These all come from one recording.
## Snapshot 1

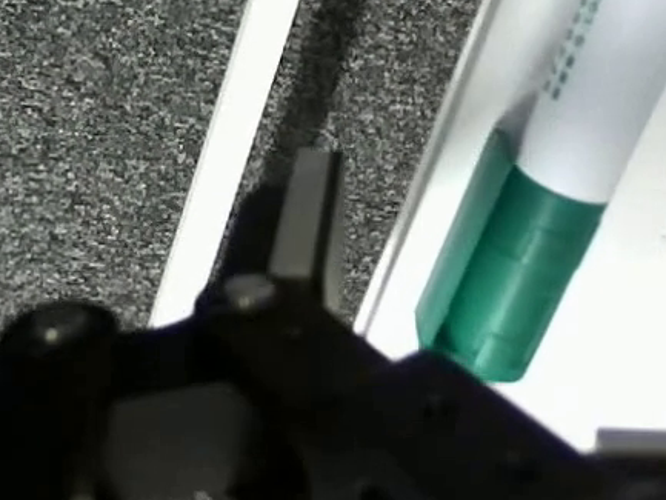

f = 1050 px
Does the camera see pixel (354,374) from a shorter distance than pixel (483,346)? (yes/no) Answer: yes
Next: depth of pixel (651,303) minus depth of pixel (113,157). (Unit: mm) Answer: -676 millimetres
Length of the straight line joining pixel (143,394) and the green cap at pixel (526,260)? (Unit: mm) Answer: 73 millimetres
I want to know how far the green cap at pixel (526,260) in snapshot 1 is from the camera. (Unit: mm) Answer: 164 millimetres
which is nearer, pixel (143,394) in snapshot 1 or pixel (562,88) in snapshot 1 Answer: pixel (143,394) in snapshot 1
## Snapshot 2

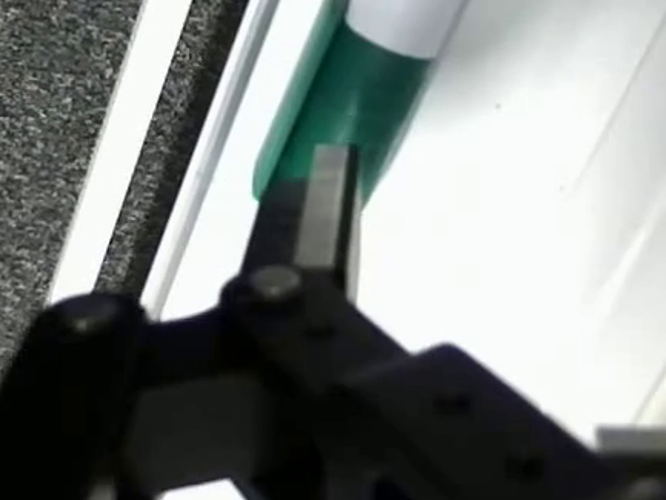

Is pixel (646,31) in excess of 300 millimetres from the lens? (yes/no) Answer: no
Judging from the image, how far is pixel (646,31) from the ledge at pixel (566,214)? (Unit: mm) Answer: 39 millimetres
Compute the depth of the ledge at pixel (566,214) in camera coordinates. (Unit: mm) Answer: 207 millimetres
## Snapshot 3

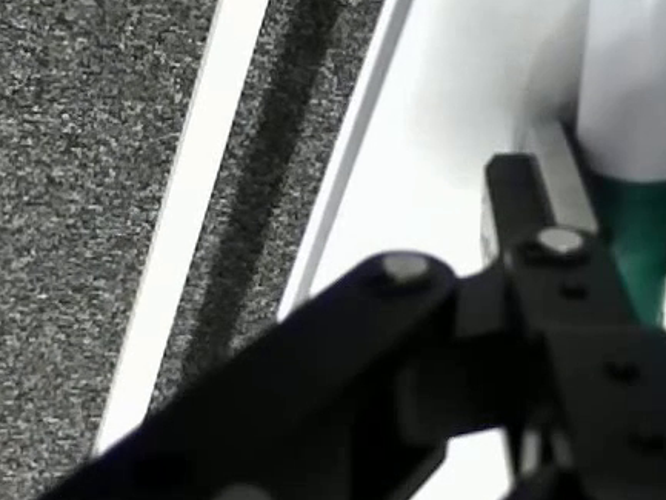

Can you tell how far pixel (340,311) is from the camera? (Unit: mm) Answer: 121 millimetres
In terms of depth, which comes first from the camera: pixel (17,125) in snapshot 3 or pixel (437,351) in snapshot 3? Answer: pixel (437,351) in snapshot 3
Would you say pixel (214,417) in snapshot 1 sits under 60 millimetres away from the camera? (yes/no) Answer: no
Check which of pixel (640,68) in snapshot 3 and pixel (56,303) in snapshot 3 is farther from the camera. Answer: pixel (56,303) in snapshot 3
